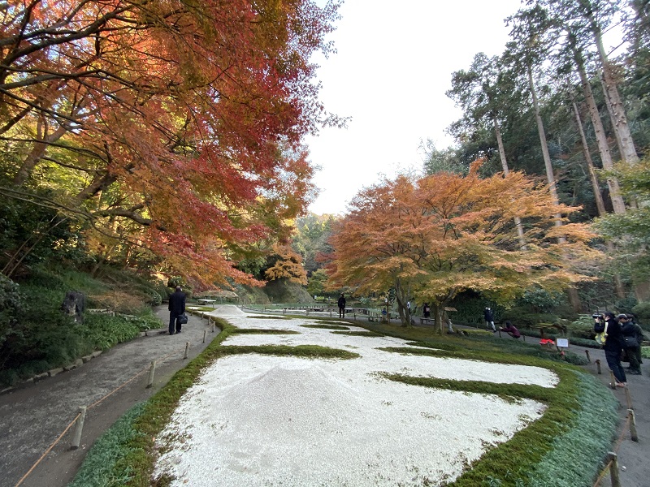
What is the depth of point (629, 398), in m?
4.312
